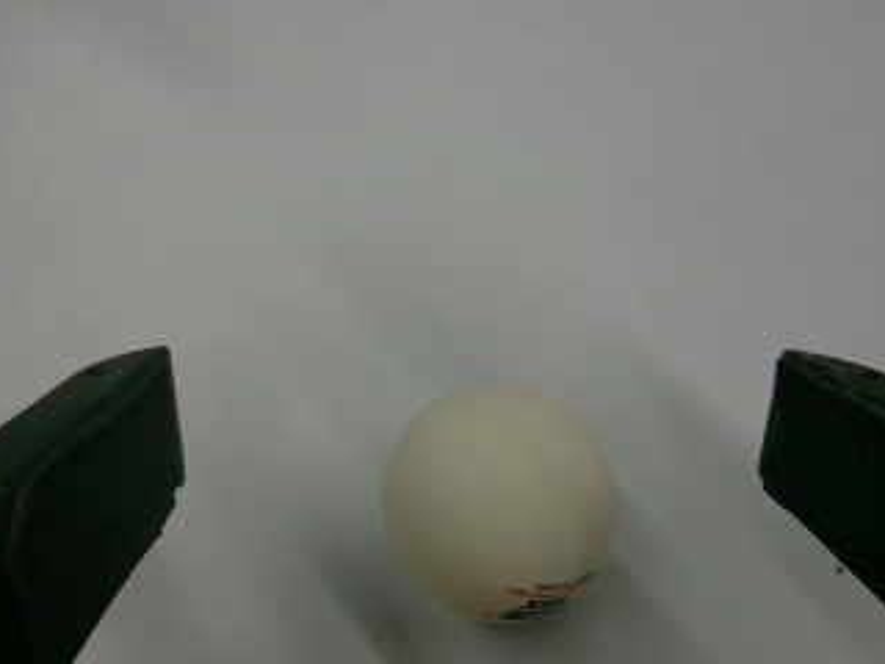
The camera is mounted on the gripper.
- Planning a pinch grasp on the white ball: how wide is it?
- 3.7 cm.
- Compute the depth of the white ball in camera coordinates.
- 9.0 cm.
